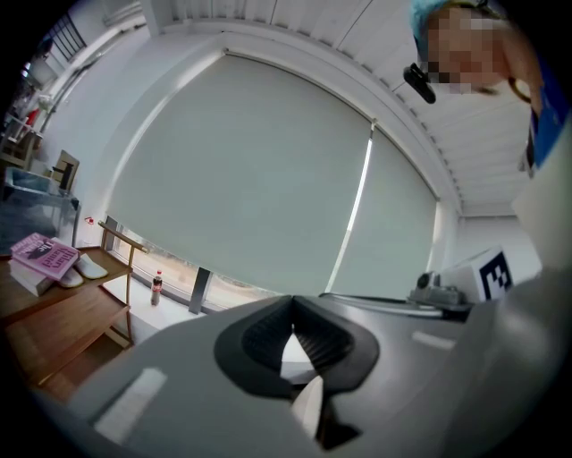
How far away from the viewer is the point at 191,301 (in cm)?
69.3

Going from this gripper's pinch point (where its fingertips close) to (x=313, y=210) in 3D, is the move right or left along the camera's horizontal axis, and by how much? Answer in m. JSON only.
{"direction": "right", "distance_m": 0.143}

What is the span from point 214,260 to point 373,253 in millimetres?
1197

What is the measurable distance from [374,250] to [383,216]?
13.07 inches

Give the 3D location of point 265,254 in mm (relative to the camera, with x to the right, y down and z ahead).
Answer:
(-149, 149, 795)

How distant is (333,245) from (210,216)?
819 millimetres

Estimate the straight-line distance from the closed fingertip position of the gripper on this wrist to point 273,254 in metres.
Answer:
0.712

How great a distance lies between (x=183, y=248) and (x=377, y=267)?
4.835 ft

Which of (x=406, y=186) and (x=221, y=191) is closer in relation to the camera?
(x=221, y=191)

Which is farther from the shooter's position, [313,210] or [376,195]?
[376,195]

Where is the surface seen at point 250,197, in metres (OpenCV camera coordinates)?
(-0.237, -0.194, 0.768)

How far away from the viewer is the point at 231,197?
73.7 centimetres

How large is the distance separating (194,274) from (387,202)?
1729 mm

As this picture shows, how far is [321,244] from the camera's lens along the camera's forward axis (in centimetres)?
89.8

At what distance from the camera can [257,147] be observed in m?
0.776

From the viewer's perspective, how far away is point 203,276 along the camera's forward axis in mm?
719

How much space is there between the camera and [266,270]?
0.795 m

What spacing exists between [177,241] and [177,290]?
41.6cm

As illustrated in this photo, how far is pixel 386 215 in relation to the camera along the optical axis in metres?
1.091

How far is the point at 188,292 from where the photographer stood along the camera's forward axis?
795mm

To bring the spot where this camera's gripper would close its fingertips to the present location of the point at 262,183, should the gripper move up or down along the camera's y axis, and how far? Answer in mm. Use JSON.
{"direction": "up", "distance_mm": 335}

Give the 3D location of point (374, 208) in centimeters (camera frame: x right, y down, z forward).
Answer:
(71.5, -18.1, 104.2)

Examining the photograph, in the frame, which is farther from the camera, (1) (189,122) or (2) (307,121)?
(2) (307,121)

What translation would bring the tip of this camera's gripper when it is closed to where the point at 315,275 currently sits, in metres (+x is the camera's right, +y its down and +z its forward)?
(0.159, 0.263, 0.777)

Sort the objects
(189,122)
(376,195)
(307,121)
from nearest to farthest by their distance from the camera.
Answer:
(189,122)
(307,121)
(376,195)

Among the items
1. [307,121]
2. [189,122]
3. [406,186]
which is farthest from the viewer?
[406,186]

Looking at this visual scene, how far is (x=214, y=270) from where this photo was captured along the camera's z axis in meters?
0.710
